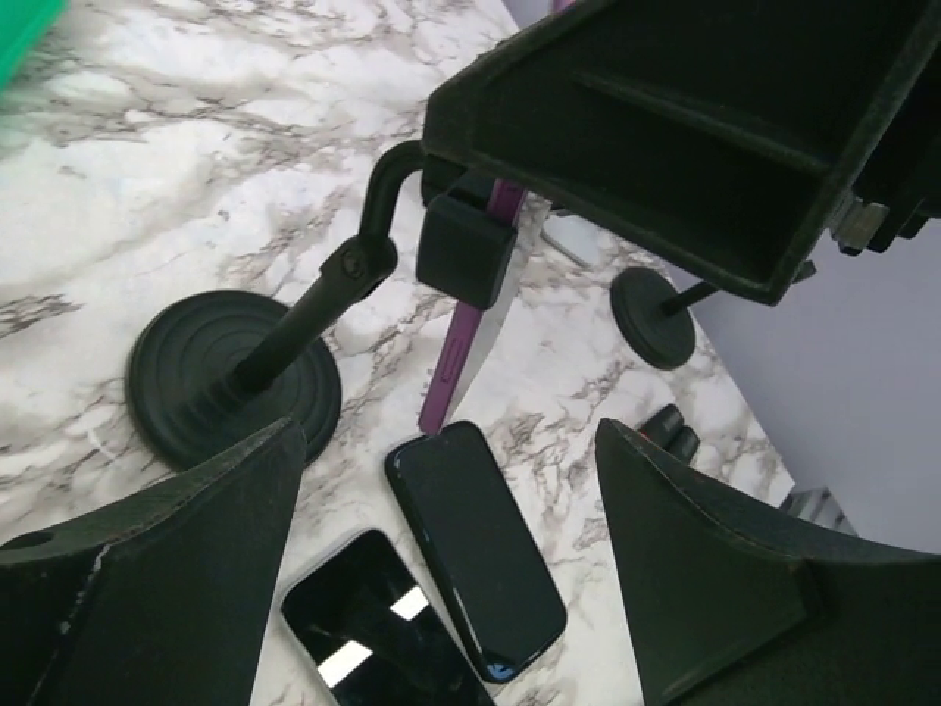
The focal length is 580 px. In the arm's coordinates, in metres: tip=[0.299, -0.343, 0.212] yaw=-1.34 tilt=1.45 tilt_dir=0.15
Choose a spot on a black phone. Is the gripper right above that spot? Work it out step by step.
Black phone: at (488, 567)
Where the gripper would land: (240, 567)
Offset right in the image ≈ 0.142 m
Offset up in the image ≈ 0.016 m
Image right, in the arm's axes = (cos(yaw), sin(yaw)) = (cos(-1.34), sin(-1.34)) = (0.229, -0.973)
Image up, in the arm's axes = (-sin(yaw), cos(yaw)) = (0.973, 0.229)
Move = offset right × image right + offset up × image up = 0.142 × (0.229, -0.973) + 0.016 × (0.973, 0.229) = (0.048, -0.135) m
New position = tip + move = (0.299, -0.343) + (0.048, -0.135) = (0.347, -0.478) m
Length of the move = √(0.048² + (-0.135)²) = 0.143 m
Lined up (within 0.02 m)? 0.143 ≥ 0.02, so no
